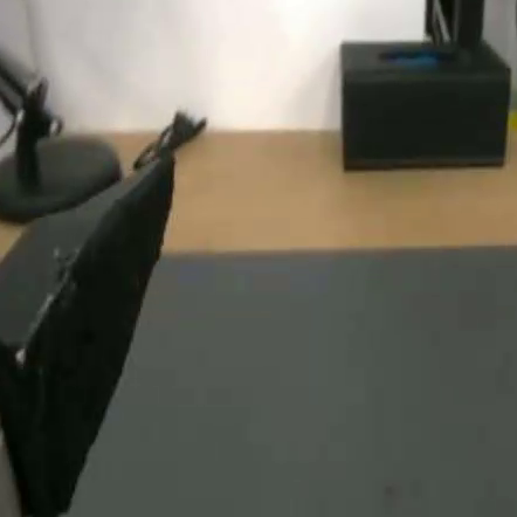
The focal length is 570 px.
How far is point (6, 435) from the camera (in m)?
0.08
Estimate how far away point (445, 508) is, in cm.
34.1
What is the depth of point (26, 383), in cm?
7.8
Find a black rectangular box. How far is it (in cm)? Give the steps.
Location: (422, 103)
Edges: (342, 105), (508, 105)
Size in pixels = 508 - 342 = 166 px
True size: about 19.9 cm
Depth = focal length * true size / size in pixels = 570 * 19.9 / 166 = 68.3 cm
